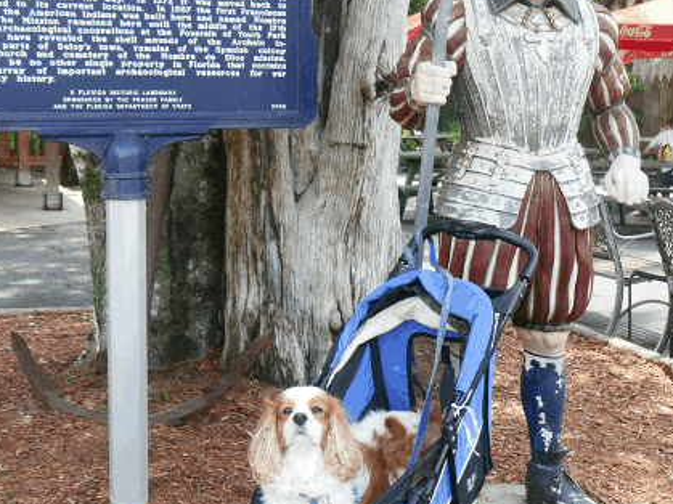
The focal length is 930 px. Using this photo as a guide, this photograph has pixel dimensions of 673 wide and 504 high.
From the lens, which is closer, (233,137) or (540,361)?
(540,361)

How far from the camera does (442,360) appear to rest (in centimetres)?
300

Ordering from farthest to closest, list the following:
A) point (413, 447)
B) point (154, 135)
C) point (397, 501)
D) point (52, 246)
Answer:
point (52, 246)
point (154, 135)
point (413, 447)
point (397, 501)

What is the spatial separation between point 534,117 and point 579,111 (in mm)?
222

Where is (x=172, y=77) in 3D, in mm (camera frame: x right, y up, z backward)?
(-582, 623, -3341)

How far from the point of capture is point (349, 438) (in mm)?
2527

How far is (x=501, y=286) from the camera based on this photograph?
332cm

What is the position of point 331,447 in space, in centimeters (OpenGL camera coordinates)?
(-1, -51, -247)

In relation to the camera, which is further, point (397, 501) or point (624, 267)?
point (624, 267)

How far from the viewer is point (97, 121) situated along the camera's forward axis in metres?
3.28

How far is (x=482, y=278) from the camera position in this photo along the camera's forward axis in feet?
10.9

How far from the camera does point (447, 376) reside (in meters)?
2.94

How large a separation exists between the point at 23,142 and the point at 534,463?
13866mm

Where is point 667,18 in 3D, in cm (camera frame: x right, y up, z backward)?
(400, 283, -1091)

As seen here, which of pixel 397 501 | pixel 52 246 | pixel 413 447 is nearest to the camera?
pixel 397 501

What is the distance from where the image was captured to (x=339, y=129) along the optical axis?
180 inches

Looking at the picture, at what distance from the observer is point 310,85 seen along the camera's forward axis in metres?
3.53

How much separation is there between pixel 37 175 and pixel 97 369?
46.4 feet

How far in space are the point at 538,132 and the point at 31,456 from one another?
8.51ft

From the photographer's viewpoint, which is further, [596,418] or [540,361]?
[596,418]

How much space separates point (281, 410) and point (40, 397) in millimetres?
2578

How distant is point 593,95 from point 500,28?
55 cm

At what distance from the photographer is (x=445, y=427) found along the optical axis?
247 cm
